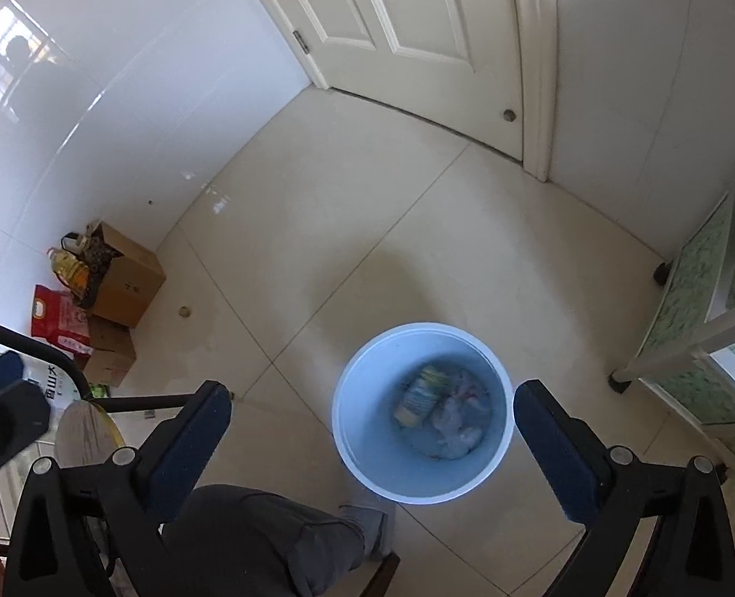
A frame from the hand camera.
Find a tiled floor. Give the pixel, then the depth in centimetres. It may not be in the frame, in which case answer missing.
x=378, y=209, 90.8 cm
